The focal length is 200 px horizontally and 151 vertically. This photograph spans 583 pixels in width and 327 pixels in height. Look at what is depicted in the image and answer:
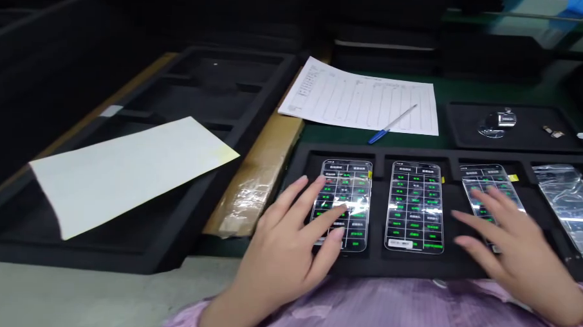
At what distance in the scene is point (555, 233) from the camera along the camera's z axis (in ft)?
0.532

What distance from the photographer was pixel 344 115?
381 millimetres

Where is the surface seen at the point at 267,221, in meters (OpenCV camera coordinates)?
(-0.020, 0.074, 0.227)

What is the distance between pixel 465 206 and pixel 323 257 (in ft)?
0.671

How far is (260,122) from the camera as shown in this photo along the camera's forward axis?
1.244 feet

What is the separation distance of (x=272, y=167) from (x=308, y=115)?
14.1cm

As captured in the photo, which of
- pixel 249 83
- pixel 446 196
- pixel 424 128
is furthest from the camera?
pixel 249 83

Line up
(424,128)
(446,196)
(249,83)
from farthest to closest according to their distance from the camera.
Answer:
(249,83) → (424,128) → (446,196)

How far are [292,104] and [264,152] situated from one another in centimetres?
12.7

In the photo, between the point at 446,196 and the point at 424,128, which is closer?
the point at 446,196

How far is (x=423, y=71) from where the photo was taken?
39.1 centimetres

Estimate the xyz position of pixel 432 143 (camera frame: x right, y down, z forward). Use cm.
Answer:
(24.6, -4.8, 31.2)

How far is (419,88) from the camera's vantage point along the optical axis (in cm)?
38.5

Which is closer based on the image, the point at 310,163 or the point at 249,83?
the point at 310,163

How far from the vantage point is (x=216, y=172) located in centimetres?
32.3

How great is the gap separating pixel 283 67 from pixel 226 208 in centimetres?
34.5

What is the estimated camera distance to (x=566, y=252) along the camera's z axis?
0.151 meters

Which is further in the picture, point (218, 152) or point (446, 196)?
point (218, 152)

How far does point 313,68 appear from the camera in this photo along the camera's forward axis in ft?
1.442

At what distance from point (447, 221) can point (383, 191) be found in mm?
102

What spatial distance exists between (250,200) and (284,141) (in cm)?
12.9

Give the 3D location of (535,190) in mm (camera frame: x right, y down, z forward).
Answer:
(357, 60, 204)

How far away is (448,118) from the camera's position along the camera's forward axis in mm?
304
